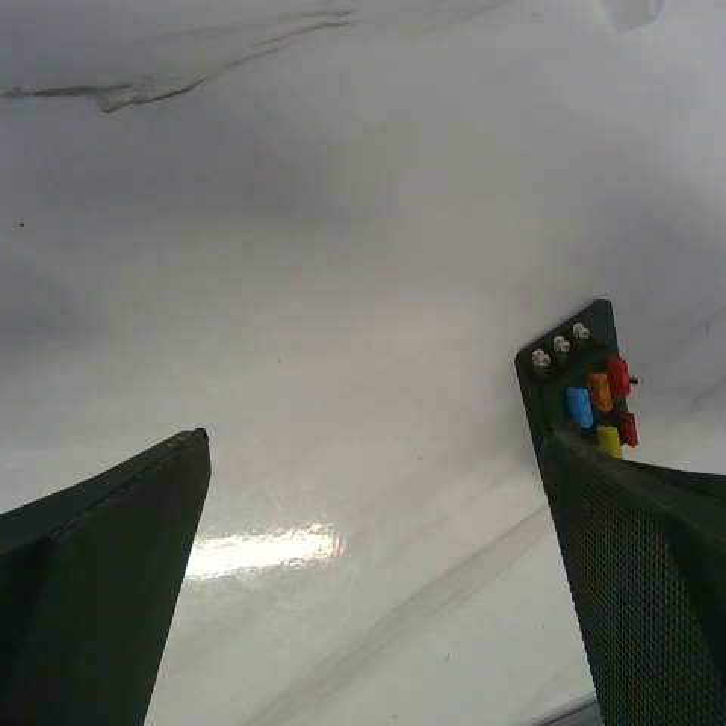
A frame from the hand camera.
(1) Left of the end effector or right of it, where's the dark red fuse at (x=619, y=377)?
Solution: Right
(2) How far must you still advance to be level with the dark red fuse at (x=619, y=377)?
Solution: ~9.7 centimeters
